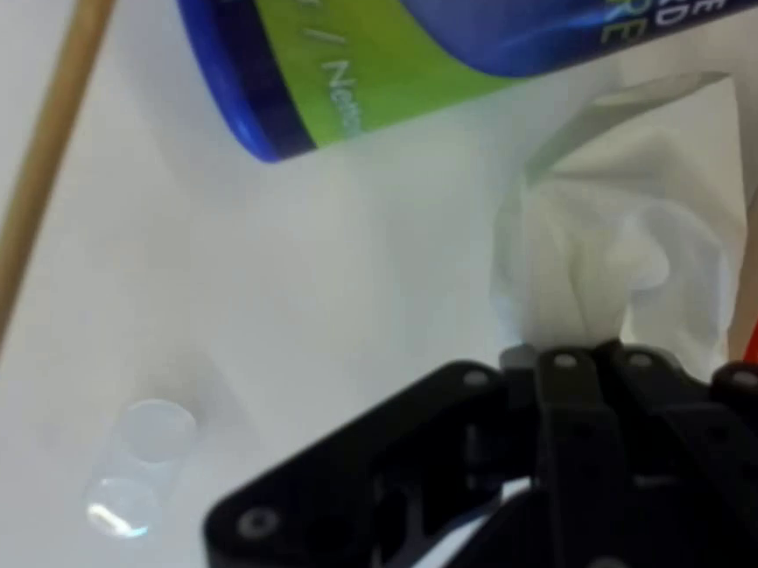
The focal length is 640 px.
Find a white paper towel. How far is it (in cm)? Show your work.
Position in the image: (619, 251)
Endpoints: (509, 194), (745, 232)
Size in pixels = √((745 − 509)² + (232 − 194)²) = 239 px
True size ≈ 6.1 cm
Distance from the camera = focal length × true size ÷ size in pixels = 640 × 6.1 ÷ 239 = 16.3 cm
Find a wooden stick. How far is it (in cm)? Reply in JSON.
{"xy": [4, 276], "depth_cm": 18.2}
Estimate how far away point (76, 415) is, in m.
0.200
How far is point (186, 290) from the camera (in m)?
0.191
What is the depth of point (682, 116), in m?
0.155
